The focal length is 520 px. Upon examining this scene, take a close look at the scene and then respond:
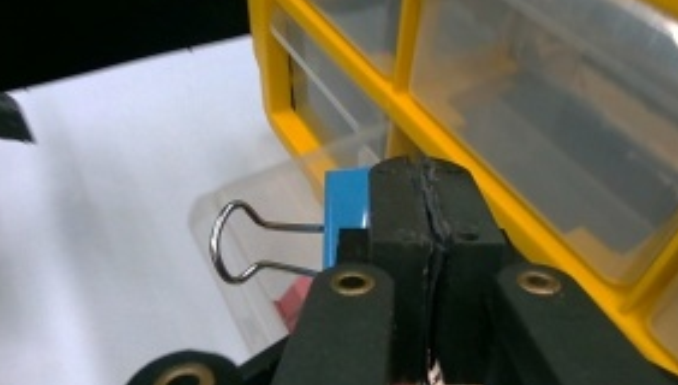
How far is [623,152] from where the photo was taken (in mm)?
134

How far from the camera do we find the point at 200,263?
1.007ft

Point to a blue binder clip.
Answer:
(347, 210)

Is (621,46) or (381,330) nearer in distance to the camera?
(381,330)

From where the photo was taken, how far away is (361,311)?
0.215 ft

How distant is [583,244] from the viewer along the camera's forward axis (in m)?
0.159

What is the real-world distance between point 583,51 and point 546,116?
26 mm

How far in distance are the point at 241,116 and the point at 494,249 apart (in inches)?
13.37

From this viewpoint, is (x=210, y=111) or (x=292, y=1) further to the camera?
(x=210, y=111)

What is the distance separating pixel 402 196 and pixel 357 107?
0.164 meters

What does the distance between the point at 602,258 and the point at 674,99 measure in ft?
0.195

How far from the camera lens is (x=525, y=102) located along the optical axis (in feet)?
0.529

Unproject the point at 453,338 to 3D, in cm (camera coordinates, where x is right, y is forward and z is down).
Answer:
(1.8, 8.0, 2.2)

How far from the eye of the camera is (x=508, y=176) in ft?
0.593

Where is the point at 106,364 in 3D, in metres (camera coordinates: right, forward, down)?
(-0.113, 0.267, 0.084)

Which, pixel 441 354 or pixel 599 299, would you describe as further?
pixel 599 299

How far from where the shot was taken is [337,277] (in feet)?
0.238

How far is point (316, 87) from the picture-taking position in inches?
12.09
